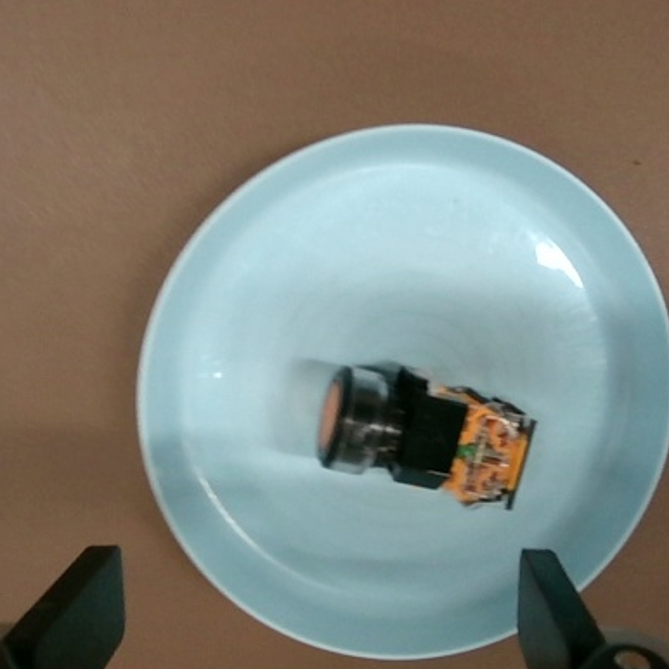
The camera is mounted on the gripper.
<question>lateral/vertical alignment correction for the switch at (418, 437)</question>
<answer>Right by 0.028 m; up by 0.023 m</answer>
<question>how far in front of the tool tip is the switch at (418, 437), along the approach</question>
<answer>About 0.056 m</answer>
